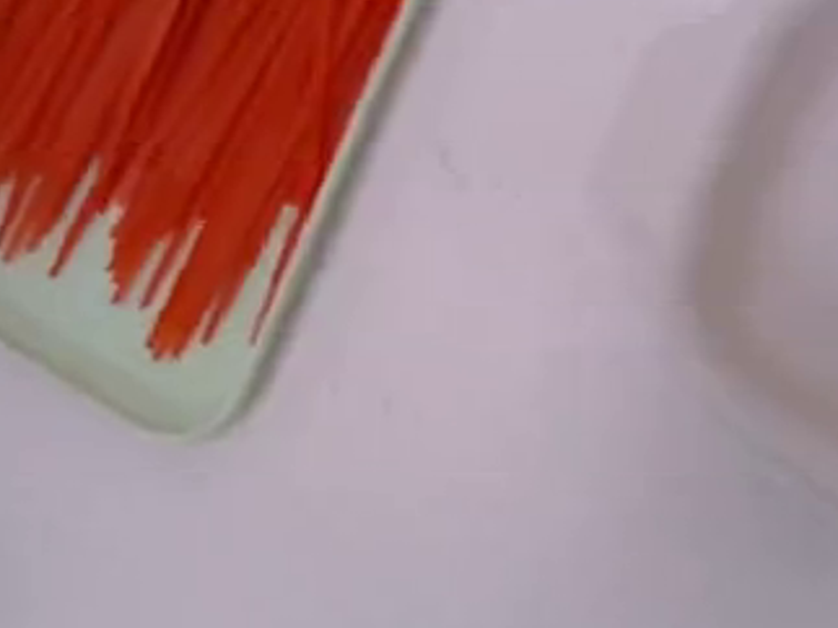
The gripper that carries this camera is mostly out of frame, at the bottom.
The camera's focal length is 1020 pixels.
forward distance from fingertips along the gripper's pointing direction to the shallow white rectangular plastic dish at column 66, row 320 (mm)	266
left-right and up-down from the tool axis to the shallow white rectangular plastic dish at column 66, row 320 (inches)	left: 4.8; down: 5.0
